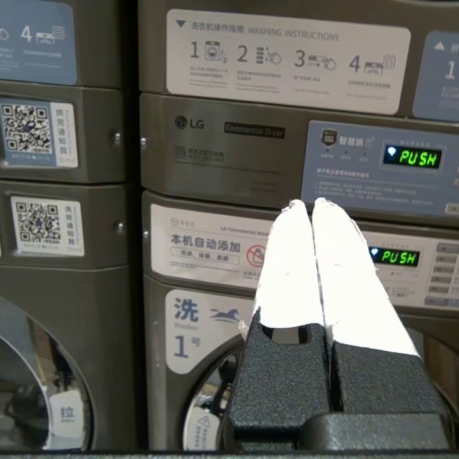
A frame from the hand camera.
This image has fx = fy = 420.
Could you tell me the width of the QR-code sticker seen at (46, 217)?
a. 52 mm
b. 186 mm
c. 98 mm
c. 98 mm
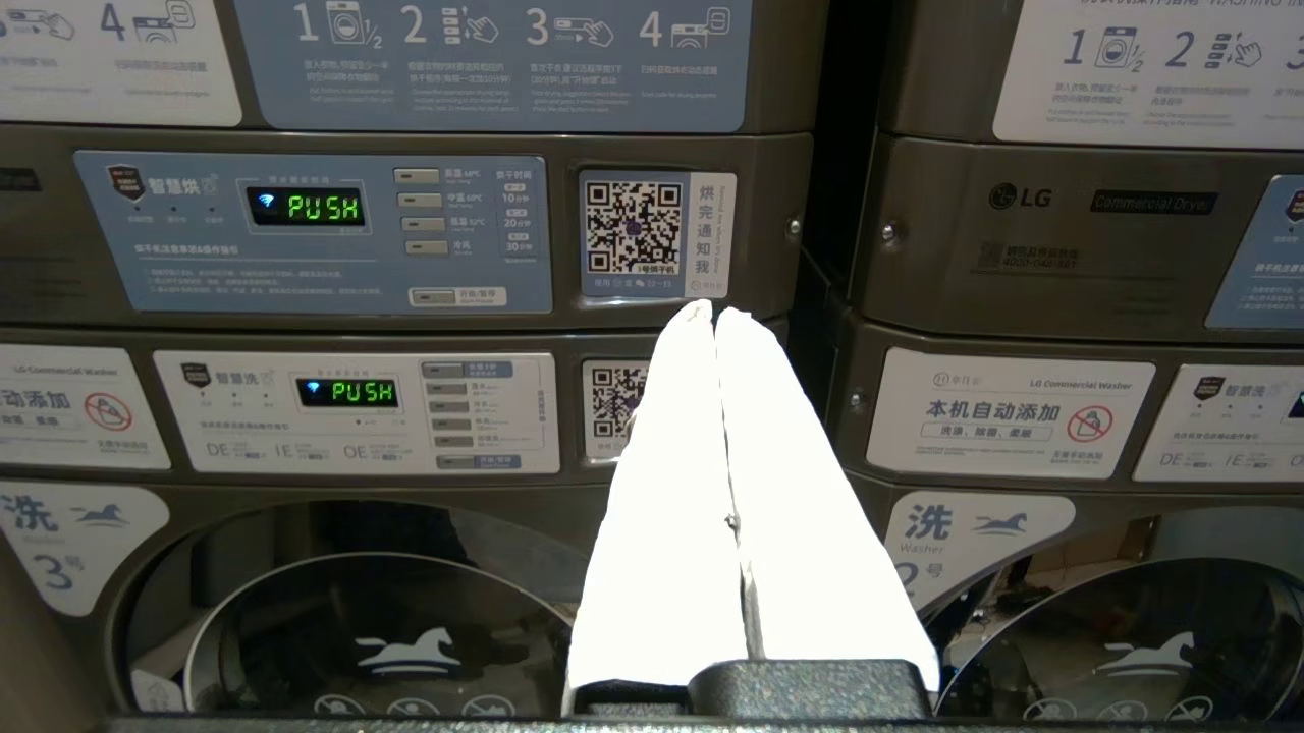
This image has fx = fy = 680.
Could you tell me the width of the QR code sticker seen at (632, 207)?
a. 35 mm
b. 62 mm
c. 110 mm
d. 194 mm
b. 62 mm
